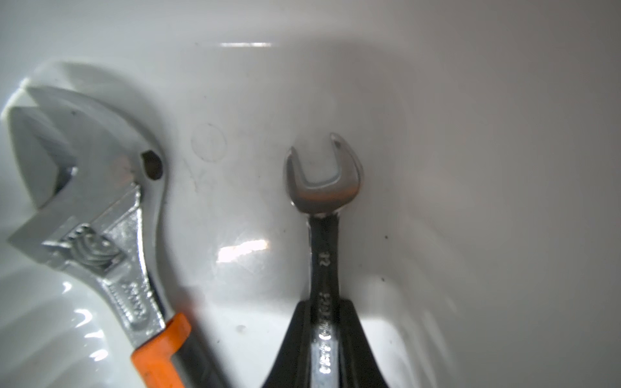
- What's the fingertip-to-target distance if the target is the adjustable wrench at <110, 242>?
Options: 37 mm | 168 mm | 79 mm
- 79 mm
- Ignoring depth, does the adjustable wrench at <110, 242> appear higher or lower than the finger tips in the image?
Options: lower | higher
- higher
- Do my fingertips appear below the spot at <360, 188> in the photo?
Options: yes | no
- yes
